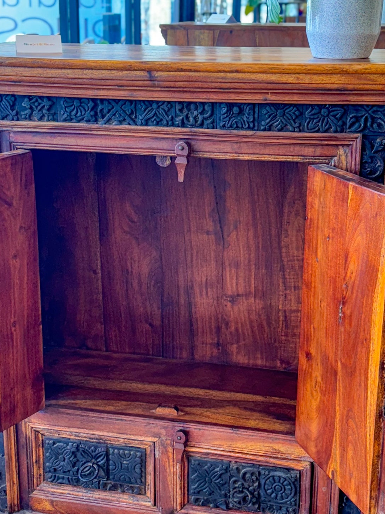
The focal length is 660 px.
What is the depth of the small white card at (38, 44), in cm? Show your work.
Endpoints: (15, 43), (61, 44)
Real span ≈ 10.9 cm
Span in pixels = √((61 − 15)² + (44 − 43)²) = 46 px
Distance = focal length × real span ÷ span in pixels = 660 × 10.9 ÷ 46 = 156.4 cm
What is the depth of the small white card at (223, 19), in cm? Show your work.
Endpoints: (206, 21), (237, 21)
Real span ≈ 16.6 cm
Span in pixels = 237 − 206 = 31 px
Distance = focal length × real span ÷ span in pixels = 660 × 16.6 ÷ 31 = 353.4 cm
